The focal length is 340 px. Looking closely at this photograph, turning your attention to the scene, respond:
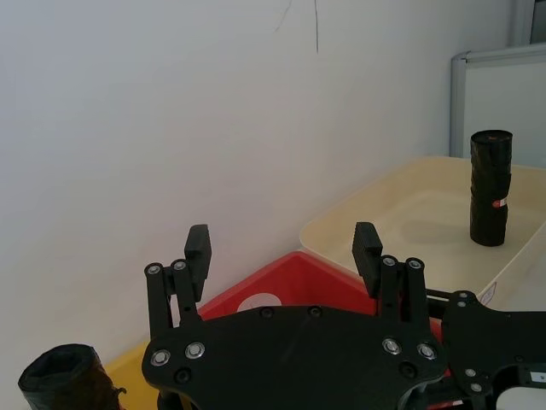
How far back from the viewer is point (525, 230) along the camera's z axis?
48.9 cm

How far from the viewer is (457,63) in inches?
28.47

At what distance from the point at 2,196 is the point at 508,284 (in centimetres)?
53.1

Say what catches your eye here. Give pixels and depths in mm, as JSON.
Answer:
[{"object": "framed white panel", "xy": [503, 94], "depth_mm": 689}, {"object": "garbage bag", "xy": [491, 189], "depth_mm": 429}]

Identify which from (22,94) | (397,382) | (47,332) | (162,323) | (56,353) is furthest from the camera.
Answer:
(47,332)

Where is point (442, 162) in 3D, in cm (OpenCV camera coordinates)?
(31.0, -6.9, 61.7)

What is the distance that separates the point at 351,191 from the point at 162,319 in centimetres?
52.9

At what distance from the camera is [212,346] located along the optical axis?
105 mm

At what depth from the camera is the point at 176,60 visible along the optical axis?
37.1 centimetres

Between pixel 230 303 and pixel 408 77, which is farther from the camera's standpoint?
pixel 408 77

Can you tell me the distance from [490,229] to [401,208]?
0.169 meters

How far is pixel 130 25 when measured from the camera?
0.334 metres

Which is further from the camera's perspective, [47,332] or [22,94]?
[47,332]

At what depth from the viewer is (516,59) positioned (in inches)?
25.69

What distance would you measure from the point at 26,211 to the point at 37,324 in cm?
13.2

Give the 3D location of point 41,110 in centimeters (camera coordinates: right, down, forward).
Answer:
(-21.8, -8.3, 31.1)

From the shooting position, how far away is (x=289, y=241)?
1.842ft

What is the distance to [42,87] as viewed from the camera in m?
0.306
